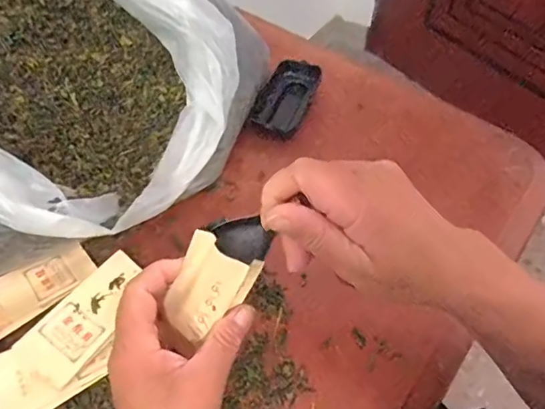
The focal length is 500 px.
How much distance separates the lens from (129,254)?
1.445 feet

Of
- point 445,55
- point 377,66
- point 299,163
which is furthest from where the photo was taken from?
point 377,66

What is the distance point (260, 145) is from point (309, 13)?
134.0cm

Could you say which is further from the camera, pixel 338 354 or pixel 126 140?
pixel 126 140

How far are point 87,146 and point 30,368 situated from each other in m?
0.213

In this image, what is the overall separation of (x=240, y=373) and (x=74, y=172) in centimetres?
23.4

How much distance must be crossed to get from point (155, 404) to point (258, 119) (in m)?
0.306

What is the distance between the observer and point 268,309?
42.3cm

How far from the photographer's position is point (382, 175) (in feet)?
0.862

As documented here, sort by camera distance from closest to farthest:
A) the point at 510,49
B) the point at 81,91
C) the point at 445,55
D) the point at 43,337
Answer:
1. the point at 43,337
2. the point at 81,91
3. the point at 510,49
4. the point at 445,55

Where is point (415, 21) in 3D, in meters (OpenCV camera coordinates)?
(0.415, -0.533, 1.467)

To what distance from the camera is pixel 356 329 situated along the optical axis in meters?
0.417

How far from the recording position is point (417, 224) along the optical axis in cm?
26.6

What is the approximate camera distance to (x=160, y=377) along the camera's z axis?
309 mm

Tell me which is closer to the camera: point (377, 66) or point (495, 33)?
point (495, 33)

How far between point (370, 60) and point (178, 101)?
1.301 meters

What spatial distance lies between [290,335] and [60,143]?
0.909 ft

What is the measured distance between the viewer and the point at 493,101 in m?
1.486

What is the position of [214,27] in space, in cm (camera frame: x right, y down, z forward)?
(-5.4, -16.3, 46.6)

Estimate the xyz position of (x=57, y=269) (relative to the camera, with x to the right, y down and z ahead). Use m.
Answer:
(-0.186, 0.056, 0.435)

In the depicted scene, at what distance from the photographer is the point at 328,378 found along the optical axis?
0.399 m

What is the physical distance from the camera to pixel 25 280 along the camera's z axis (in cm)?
42.5
